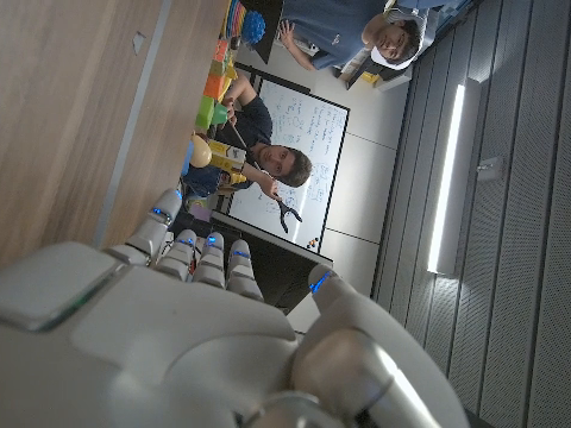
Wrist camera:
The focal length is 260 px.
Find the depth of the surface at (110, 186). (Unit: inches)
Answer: I'd estimate 8.9in.
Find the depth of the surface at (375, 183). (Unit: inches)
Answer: I'd estimate 104.6in.
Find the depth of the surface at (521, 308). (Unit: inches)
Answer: I'd estimate 54.6in.
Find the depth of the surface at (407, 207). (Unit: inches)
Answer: I'd estimate 93.6in.
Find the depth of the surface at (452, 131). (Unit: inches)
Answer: I'd estimate 76.8in.
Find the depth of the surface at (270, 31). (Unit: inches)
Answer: I'd estimate 30.4in.
